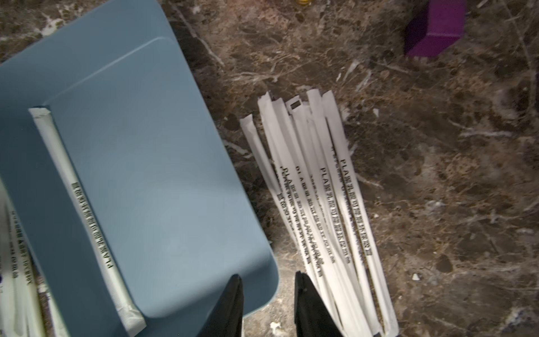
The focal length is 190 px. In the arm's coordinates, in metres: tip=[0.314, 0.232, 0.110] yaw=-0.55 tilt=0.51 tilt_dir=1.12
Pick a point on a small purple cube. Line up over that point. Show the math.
Small purple cube: at (435, 28)
Going straight down, the gripper lands at: (273, 230)
Gap right in the picture ~ 0.136 m
Gap up in the picture ~ 0.167 m
Picture right, in the arm's axes = (cos(yaw), sin(yaw)) = (cos(-0.55), sin(-0.55)) = (0.853, -0.523)
Picture up, in the arm's axes = (-sin(yaw), cos(yaw)) = (0.523, 0.853)
Move = gap right * picture right + gap up * picture up = 0.136 * (0.853, -0.523) + 0.167 * (0.523, 0.853) = (0.203, 0.071) m
New position = tip + move = (0.314, 0.232) + (0.203, 0.071) = (0.517, 0.303) m
Distance to move = sqrt(0.203**2 + 0.071**2) = 0.215 m
Lined up already (within 0.02 m)? 0.215 >= 0.02, so no
